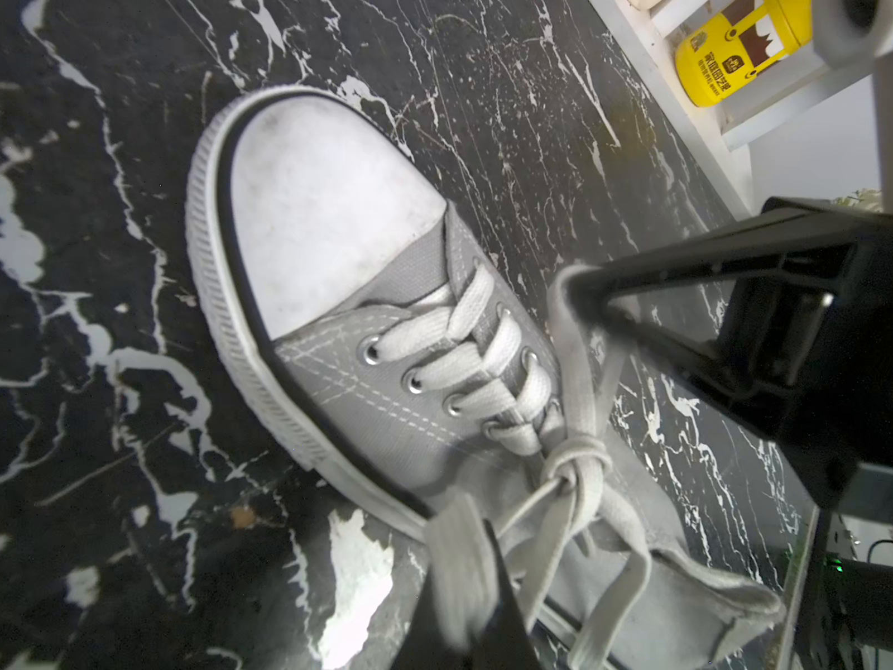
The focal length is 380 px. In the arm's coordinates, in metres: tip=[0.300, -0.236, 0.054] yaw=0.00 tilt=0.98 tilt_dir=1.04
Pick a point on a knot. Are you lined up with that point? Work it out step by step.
Knot: at (574, 458)
Where the gripper would land if it went straight down: (412, 523)
Error right in the image: about 0.042 m
Error up in the image: about 0.018 m
Image right, in the arm's axes = (cos(yaw), sin(yaw)) = (cos(0.00), sin(0.00)) = (1.000, 0.000)
Image up, in the arm's axes = (-sin(yaw), cos(yaw)) = (0.000, 1.000)
Move = error right * image right + error up * image up = 0.042 * (1.000, 0.000) + 0.018 * (0.000, 1.000) = (0.042, 0.018) m
Target = tip + move = (0.300, -0.236) + (0.042, 0.018) = (0.342, -0.218) m
Length of the move = sqrt(0.042^2 + 0.018^2) = 0.046 m
Lined up (within 0.02 m)? 0.046 >= 0.02, so no
